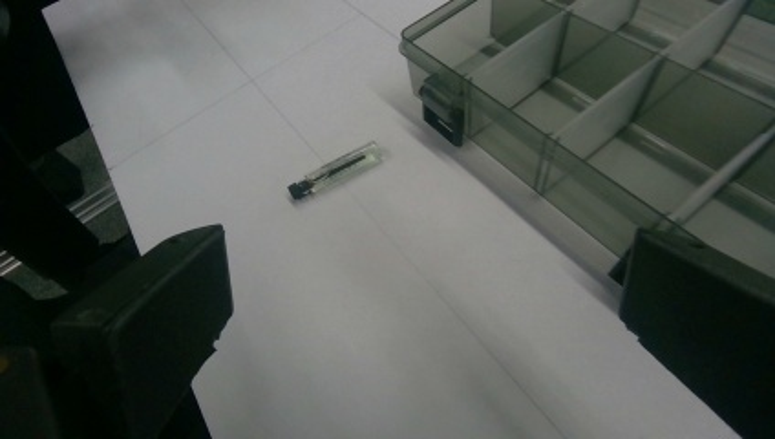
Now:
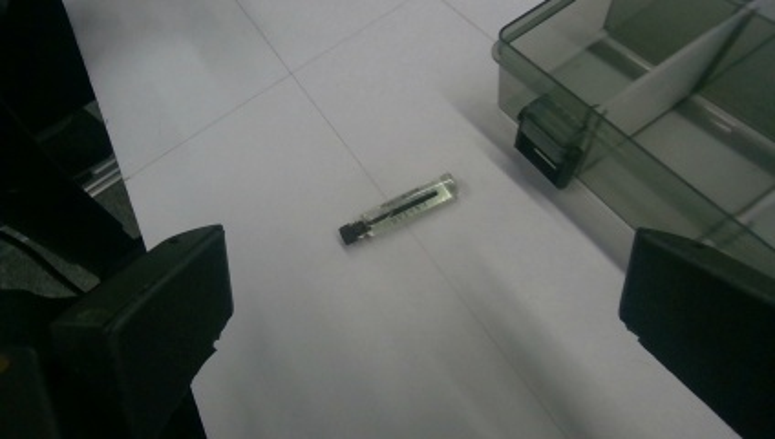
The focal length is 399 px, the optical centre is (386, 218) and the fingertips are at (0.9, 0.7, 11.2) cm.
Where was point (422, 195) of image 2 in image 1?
[353, 158]
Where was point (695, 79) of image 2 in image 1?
[549, 64]
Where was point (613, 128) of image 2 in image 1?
[478, 90]
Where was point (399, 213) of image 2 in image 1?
[335, 173]
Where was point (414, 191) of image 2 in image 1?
[346, 155]
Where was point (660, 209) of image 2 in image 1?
[531, 157]
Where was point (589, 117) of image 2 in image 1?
[462, 84]
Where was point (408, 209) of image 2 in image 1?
[342, 170]
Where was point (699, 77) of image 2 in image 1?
[552, 63]
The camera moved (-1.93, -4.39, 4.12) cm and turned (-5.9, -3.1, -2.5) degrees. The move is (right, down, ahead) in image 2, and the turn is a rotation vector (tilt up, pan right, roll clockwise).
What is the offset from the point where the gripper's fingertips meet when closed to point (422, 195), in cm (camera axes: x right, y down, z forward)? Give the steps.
Same point in image 1: (353, 158)
Lens distortion: small
With the camera's turn undone = (353, 158) rotated by (5.9, 3.1, 2.5) degrees = (378, 114)
Shift in y = 114 − 195 = -81 px
Pixels from centre = 114 − 218 = -104 px
Depth = (focal length × move down − pixels from centre × move ahead) / shift = (399 × (-4.39) − (-104) × 4.12) / (-81) = (-1751.61 − (-428.48)) / (-81) = -1323.13 / (-81) = 16.3 cm
Right of the camera = (x − centre x) × depth / focal length = (422 − 386) × 16.3 / 399 = 1.5 cm
Down from the camera = (y − centre y) × depth / focal length = (195 − 218) × 16.3 / 399 = -0.9 cm
From the fingertips = (right, down, depth) − fingertips = (1.5, -0.9, 16.3) − (0.9, 0.7, 11.2) = (0.6, -1.6, 5.1) cm
Between the fingers? no
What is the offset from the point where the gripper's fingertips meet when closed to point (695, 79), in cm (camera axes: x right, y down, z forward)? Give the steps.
Same point in image 1: (549, 64)
Lens distortion: small
With the camera's turn undone = (549, 64) rotated by (5.9, 3.1, 2.5) degrees = (591, 18)
Shift in x = 591 − 695 = -104 px
Pixels from centre = 591 − 386 = 205 px
Depth = (focal length × move right − pixels from centre × move ahead) / shift = (399 × (-1.93) − 205 × 4.12) / (-104) = (-770.07 − 844.6) / (-104) = -1614.67 / (-104) = 15.5 cm
Right of the camera = (x − centre x) × depth / focal length = (695 − 386) × 15.5 / 399 = 12.0 cm
Down from the camera = (y − centre y) × depth / focal length = (79 − 218) × 15.5 / 399 = -5.4 cm
From the fingertips = (right, down, depth) − fingertips = (12.0, -5.4, 15.5) − (0.9, 0.7, 11.2) = (11.1, -6.1, 4.3) cm
Between the fingers? no
